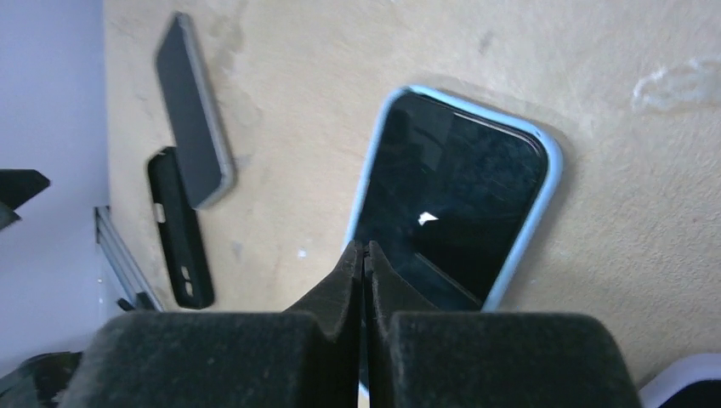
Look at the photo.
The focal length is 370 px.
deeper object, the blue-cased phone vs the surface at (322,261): The surface at (322,261)
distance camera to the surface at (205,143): 275 mm
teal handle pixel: Not found
